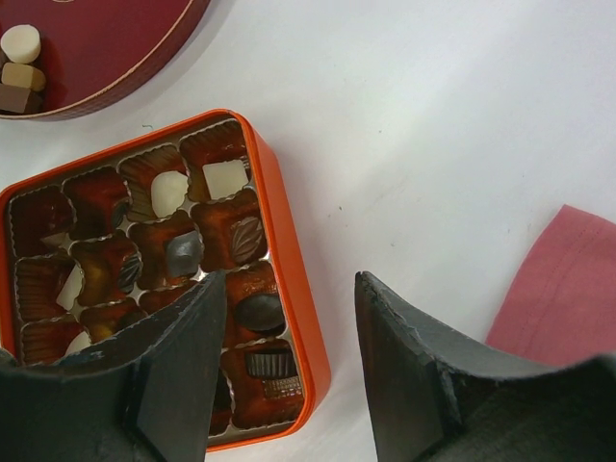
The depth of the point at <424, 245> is 26.1 cm.
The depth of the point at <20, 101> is 32.1 cm.
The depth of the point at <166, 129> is 24.3 cm.
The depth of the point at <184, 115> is 31.1 cm.
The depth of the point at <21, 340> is 25.2 cm.
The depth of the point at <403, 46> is 28.5 cm.
